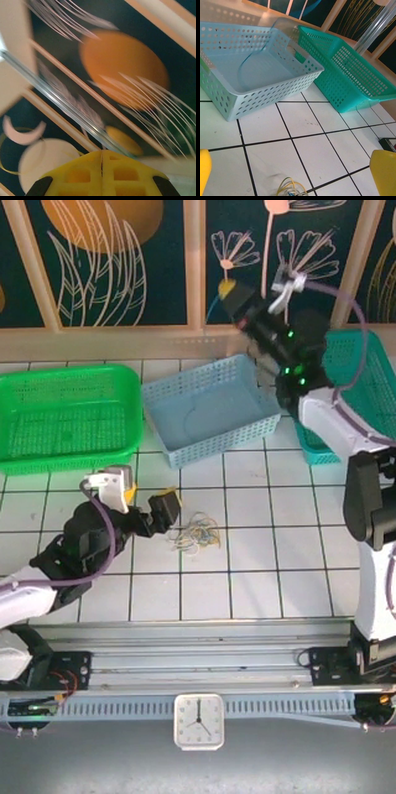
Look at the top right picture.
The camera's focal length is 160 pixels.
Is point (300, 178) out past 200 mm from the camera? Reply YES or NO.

YES

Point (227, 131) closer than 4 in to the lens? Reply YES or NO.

NO

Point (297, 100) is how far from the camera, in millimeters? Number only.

430

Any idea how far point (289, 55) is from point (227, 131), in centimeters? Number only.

30.9

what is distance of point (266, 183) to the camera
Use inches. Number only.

9.6

